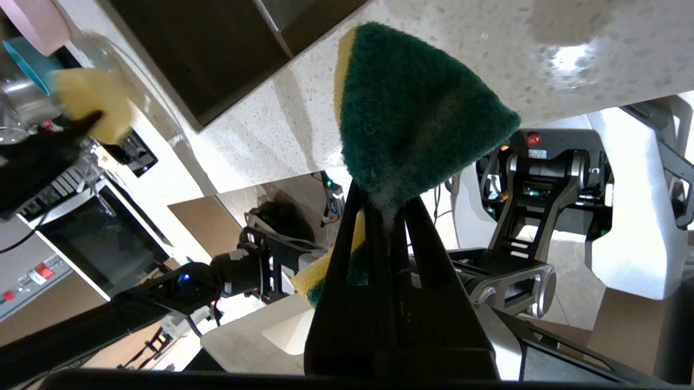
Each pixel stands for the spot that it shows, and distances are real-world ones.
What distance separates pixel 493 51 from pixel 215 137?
1.286 ft

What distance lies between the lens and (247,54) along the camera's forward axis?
564 mm

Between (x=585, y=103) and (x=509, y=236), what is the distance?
2.702 ft

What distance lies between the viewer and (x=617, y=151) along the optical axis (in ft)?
2.454

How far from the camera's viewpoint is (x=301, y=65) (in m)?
0.273

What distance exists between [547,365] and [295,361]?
24.4 centimetres

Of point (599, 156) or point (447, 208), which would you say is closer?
point (599, 156)

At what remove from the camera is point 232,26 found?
0.550 metres

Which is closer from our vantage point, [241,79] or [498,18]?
[498,18]

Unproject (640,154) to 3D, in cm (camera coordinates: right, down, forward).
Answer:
(61.7, -8.9, 72.9)

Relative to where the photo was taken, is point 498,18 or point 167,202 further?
point 167,202

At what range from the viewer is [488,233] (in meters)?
1.123

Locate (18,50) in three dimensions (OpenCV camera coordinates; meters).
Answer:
(-0.634, -0.280, 0.665)

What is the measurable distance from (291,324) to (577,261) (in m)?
1.068

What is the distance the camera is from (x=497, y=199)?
105.6 cm

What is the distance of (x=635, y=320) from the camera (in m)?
0.923

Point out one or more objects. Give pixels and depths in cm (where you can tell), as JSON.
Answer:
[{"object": "light blue bowl", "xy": [24, 62], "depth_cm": 67.1}, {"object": "sponge", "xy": [417, 114]}]

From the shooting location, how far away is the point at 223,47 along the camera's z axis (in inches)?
21.33
